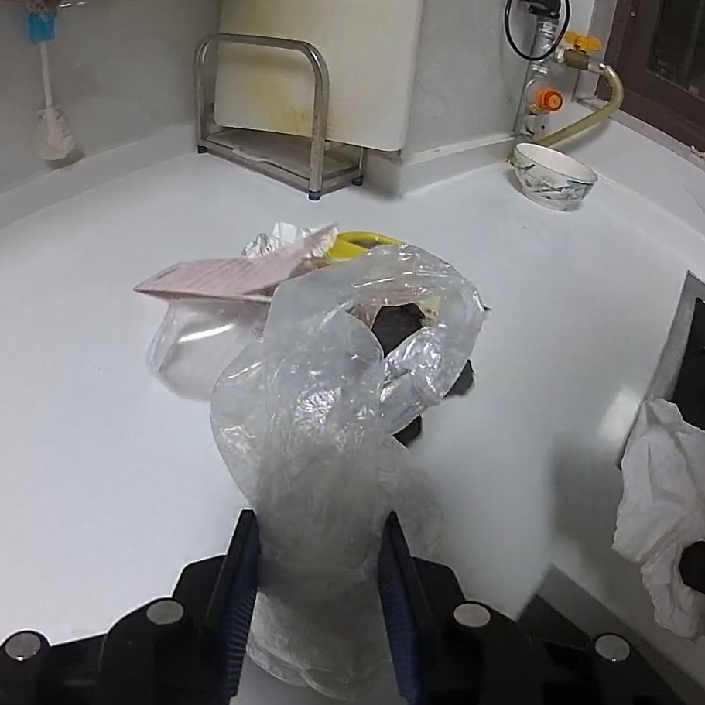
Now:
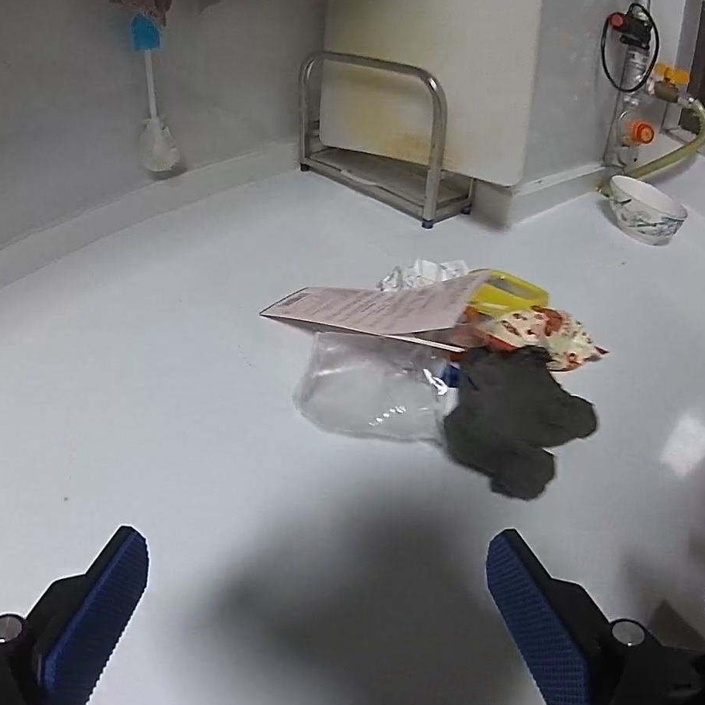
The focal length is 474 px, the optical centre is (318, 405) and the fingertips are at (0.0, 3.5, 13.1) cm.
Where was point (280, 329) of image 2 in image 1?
[149, 302]
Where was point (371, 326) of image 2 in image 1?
[222, 290]
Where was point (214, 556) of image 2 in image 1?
[74, 527]
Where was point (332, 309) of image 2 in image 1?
[195, 278]
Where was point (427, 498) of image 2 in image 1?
[270, 461]
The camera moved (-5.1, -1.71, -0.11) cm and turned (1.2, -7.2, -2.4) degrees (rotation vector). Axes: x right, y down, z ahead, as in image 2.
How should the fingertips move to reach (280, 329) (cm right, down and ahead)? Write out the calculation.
In image 1: (149, 302)
Lens distortion: too large to triangulate
Depth ≈ 35.3 cm
Right of the camera = (x − centre x) × depth ÷ focal length = (280 − 318) × 35.3 ÷ 474 = -2.8 cm
Down from the camera = (y − centre y) × depth ÷ focal length = (329 − 405) × 35.3 ÷ 474 = -5.7 cm
Offset = (right, down, depth) − fingertips = (-2.8, -5.7, 35.3) − (0.0, 3.5, 13.1) = (-2.8, -9.2, 22.2) cm
Between the fingers? no
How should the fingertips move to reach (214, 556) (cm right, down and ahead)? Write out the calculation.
In image 1: (74, 527)
Lens distortion: too large to triangulate
Depth ≈ 23.5 cm
Right of the camera ≈ -5.4 cm
Down from the camera ≈ 7.9 cm
Offset = (right, down, depth) − fingertips = (-5.4, 7.9, 23.5) − (0.0, 3.5, 13.1) = (-5.4, 4.4, 10.4) cm
Between the fingers? no
